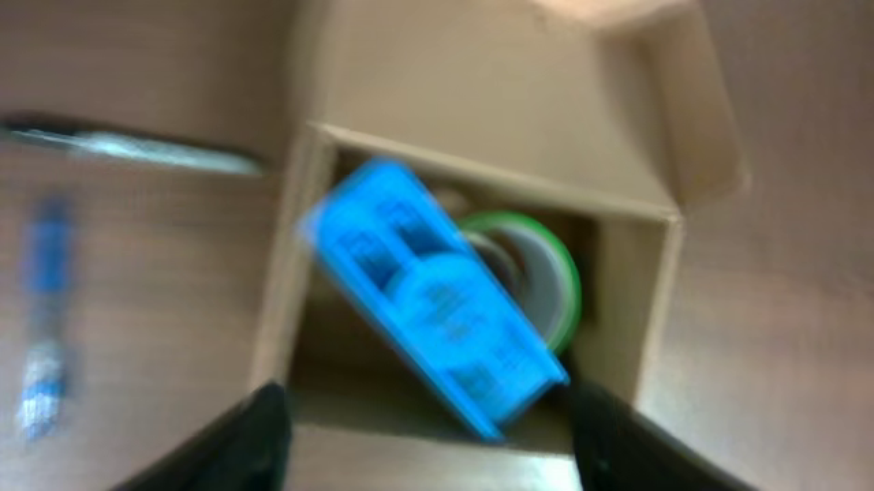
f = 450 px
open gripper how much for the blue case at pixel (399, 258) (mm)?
56mm, roughly.

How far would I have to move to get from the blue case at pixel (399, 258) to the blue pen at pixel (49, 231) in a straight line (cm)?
The distance is about 21.6cm.

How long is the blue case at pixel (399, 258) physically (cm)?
Somewhere around 14.9cm.

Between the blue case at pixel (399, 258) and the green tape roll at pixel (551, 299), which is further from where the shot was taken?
The green tape roll is further away.

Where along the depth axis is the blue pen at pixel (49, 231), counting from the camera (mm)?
256mm from the camera.

